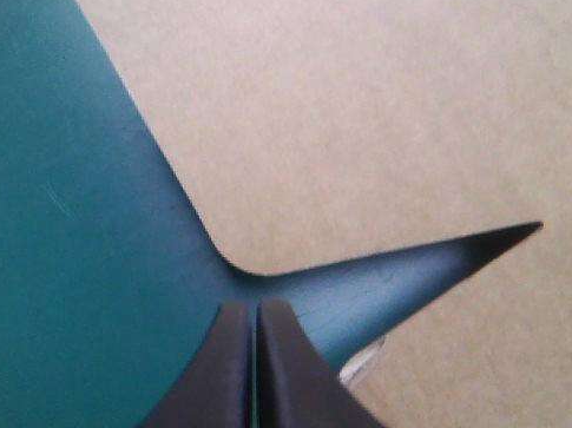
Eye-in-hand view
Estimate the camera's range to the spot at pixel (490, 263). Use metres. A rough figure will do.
Around 0.23 metres
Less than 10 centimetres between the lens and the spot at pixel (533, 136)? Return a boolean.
False
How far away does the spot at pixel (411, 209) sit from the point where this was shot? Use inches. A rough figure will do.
Around 9 inches
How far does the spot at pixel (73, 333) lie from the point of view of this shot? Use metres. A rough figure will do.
Around 0.22 metres
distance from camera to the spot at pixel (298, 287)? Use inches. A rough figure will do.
Around 9 inches
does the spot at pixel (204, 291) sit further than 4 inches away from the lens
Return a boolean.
True
